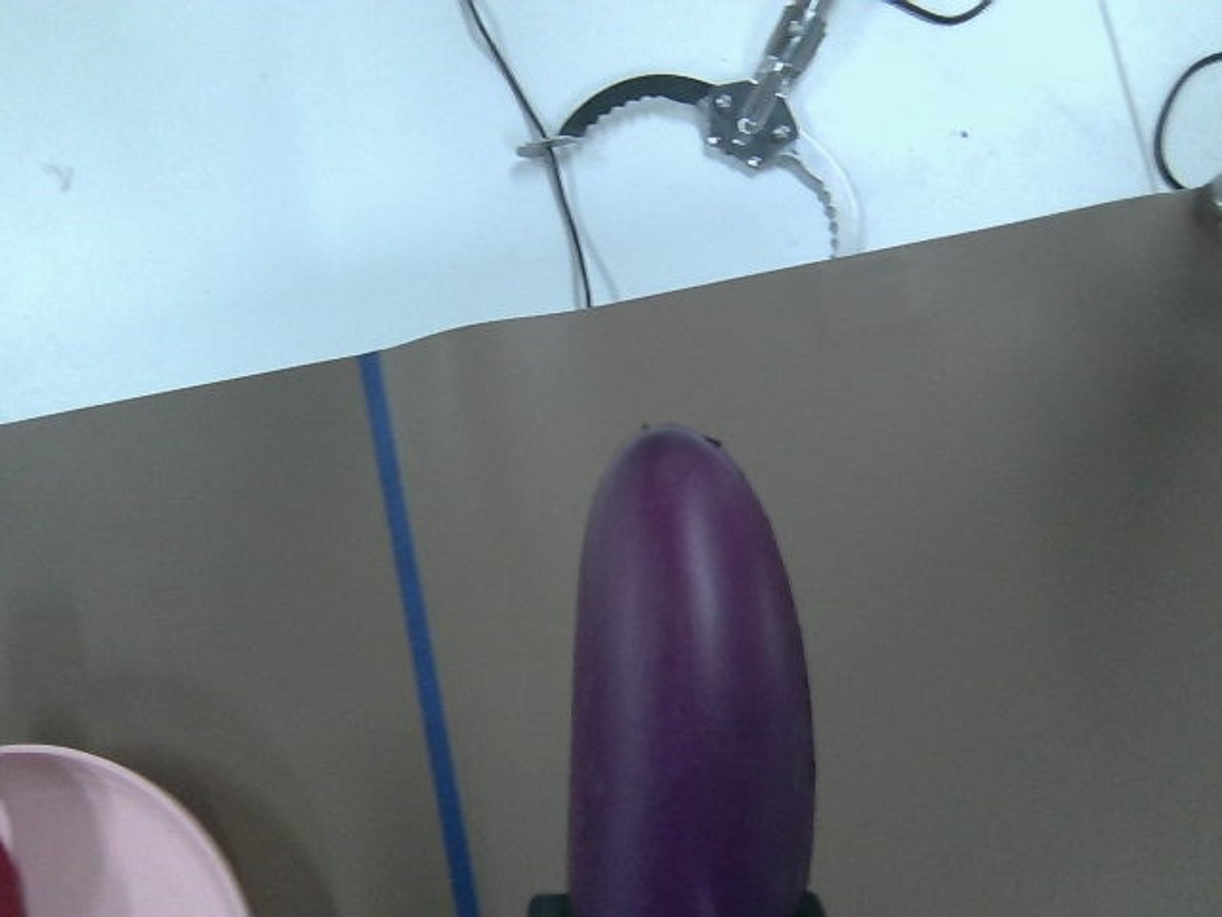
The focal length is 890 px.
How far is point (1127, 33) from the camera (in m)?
0.45
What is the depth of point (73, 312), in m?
0.50
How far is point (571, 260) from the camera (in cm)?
47.9
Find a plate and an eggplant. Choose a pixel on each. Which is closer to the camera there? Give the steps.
Plate: at (104, 845), depth ≈ 37.3 cm
Eggplant: at (694, 734), depth ≈ 11.1 cm
Compare the depths: 11.1 < 37.3
Closer to the camera: eggplant
